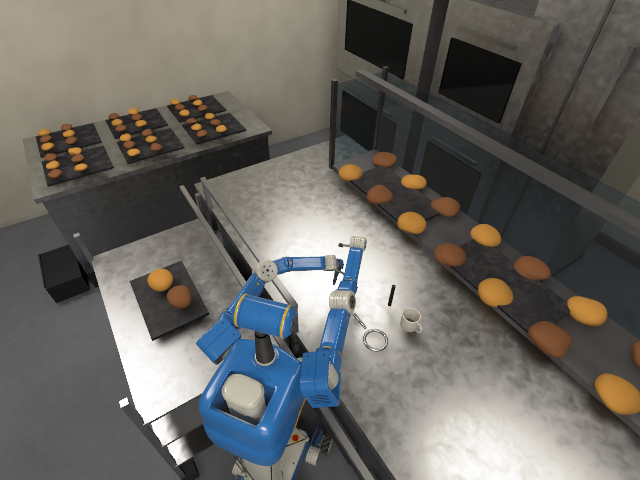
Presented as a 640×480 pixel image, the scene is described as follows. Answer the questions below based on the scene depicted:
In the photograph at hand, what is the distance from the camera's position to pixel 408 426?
1.629 metres

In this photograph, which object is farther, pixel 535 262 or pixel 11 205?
pixel 11 205

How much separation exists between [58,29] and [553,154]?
397.8 cm

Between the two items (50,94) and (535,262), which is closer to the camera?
(535,262)

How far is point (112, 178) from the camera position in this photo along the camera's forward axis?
9.544 feet

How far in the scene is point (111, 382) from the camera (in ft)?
8.974

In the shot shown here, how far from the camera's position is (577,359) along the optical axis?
70.39 inches

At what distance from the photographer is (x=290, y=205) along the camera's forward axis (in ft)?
8.733

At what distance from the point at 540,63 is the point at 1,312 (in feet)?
14.478

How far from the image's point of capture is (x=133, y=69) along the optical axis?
3.652 m

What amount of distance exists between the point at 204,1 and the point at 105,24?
35.61 inches

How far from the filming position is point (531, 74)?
2574 millimetres

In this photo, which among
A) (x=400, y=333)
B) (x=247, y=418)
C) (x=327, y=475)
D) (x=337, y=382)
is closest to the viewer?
(x=247, y=418)

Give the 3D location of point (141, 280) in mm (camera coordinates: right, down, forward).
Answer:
(-1010, 229, 2195)

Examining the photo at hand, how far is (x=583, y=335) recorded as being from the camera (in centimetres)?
188.0

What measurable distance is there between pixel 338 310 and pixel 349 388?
0.405 m

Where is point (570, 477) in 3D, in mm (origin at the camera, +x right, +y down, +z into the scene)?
(969, 919, 1501)

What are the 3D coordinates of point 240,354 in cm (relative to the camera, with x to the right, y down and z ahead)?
(-29.8, 43.0, 145.5)

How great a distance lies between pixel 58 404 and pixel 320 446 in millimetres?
1793

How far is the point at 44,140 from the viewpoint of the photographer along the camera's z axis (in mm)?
3101

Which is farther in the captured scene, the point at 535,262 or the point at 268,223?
the point at 268,223

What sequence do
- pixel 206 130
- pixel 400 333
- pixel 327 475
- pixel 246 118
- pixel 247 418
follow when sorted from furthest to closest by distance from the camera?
pixel 246 118 → pixel 206 130 → pixel 327 475 → pixel 400 333 → pixel 247 418

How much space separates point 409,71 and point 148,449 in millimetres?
3490
